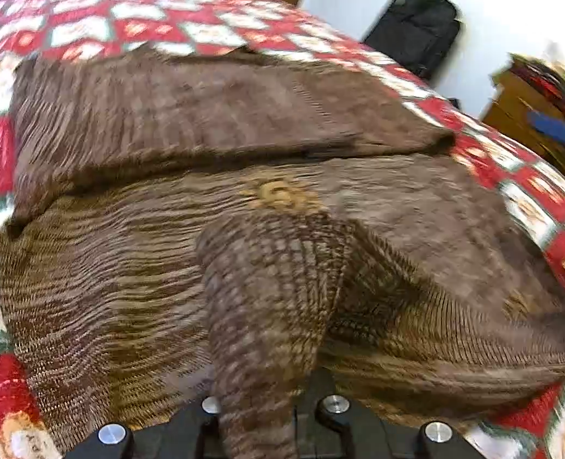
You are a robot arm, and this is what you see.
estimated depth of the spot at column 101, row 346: 11.0 cm
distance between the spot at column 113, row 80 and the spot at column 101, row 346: 22.3 cm
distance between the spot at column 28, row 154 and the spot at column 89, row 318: 11.5 cm
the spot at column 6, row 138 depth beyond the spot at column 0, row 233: 5.1 cm
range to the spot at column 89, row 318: 11.5 cm
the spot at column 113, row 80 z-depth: 23.4 cm
